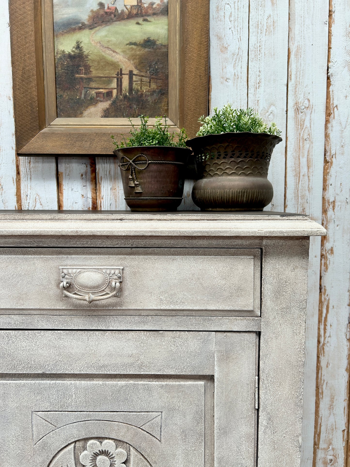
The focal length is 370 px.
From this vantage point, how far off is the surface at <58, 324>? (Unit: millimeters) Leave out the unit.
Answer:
537
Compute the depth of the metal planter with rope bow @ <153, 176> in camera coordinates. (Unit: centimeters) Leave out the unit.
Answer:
61.5
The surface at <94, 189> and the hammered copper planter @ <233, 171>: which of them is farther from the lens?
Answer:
surface at <94, 189>
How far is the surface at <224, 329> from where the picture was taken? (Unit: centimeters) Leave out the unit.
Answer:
53.3
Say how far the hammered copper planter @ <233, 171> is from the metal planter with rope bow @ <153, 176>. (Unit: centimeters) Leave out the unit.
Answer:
13.8
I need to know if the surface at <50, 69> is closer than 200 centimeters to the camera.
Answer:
yes
